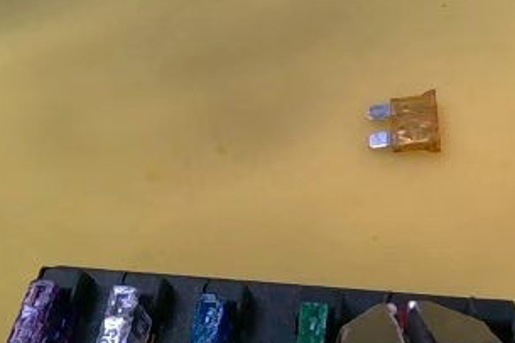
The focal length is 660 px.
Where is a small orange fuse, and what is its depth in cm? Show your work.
Location: (412, 124)
Endpoints: (374, 120), (438, 120)
Size in pixels = 438 - 374 = 64 px
Actual size ≈ 1.7 cm
Distance = focal length × actual size / size in pixels = 660 × 1.7 / 64 = 17.5 cm
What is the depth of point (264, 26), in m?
0.197
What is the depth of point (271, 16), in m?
0.199
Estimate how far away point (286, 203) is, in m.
0.165
